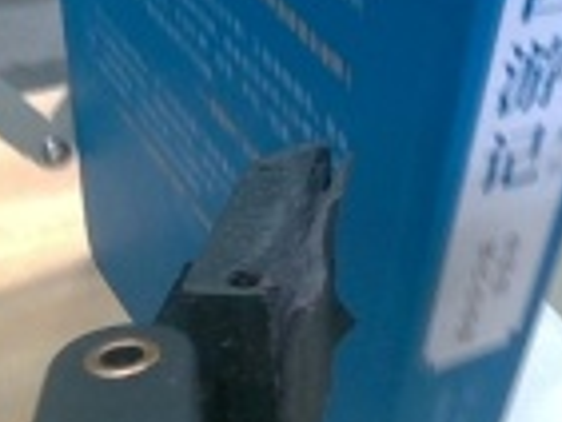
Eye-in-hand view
Prompt: What is the true 3D distance from point x=61, y=193 to point x=209, y=173? [cm]
Response: approximately 17.2 cm

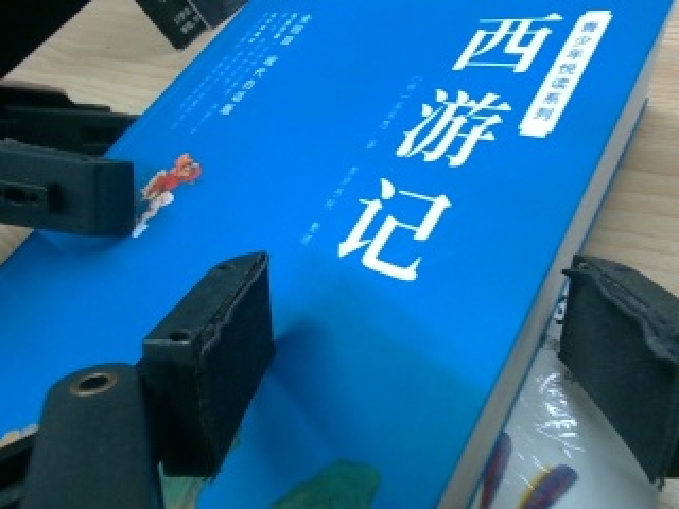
Prompt: What is the true 3D distance from point x=75, y=242 to point x=618, y=32? [cm]
Response: approximately 16.5 cm

